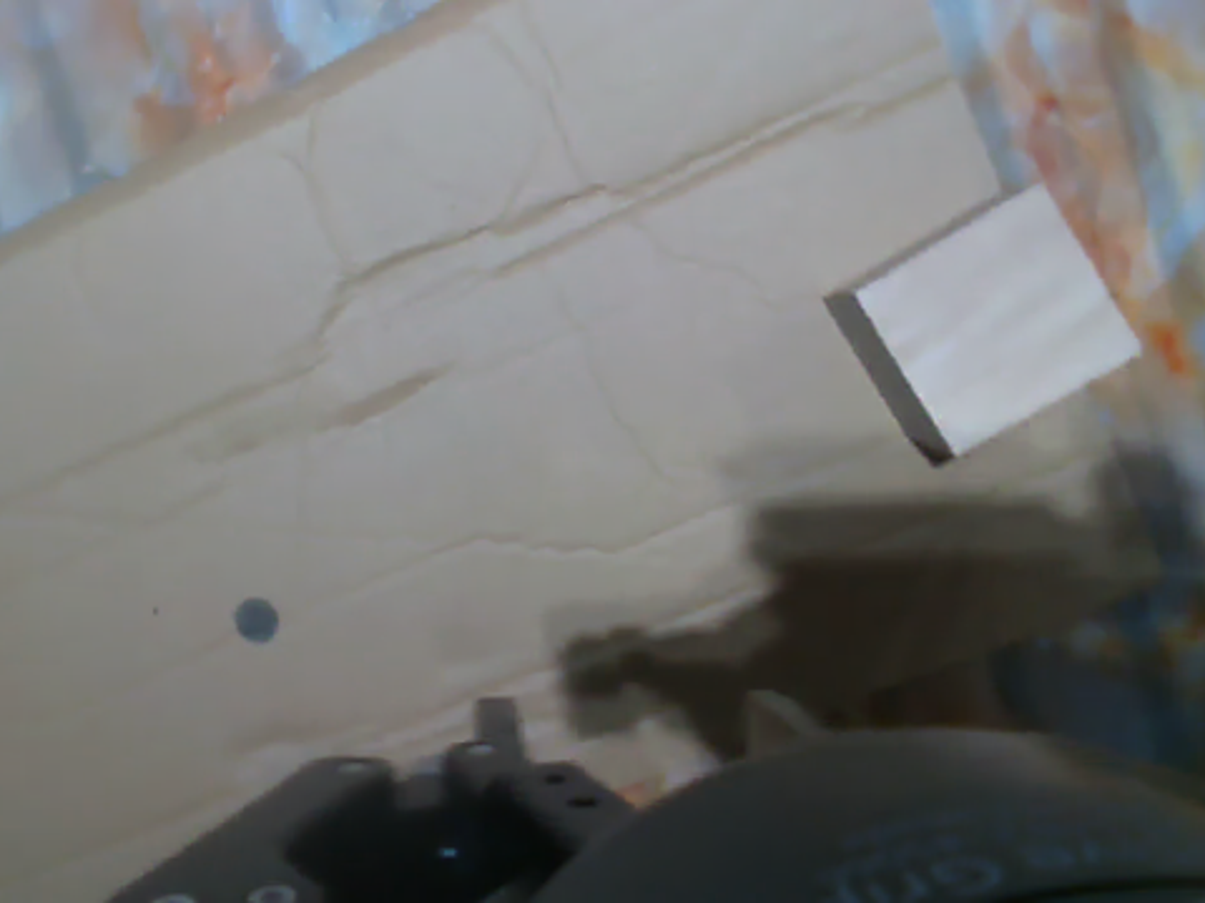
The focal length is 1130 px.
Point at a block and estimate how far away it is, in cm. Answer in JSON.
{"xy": [985, 327], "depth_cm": 33.8}
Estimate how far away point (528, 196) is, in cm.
41.2
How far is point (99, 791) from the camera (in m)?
0.47
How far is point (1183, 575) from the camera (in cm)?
39.5
